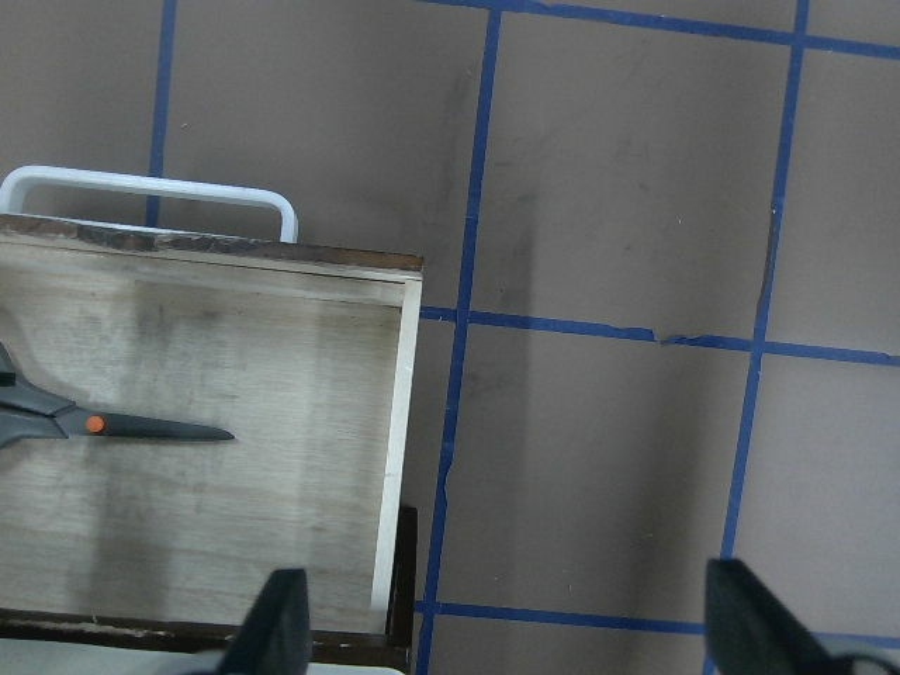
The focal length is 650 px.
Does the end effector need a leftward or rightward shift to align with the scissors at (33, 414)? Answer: Left.
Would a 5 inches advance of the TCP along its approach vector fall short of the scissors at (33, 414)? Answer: Yes.
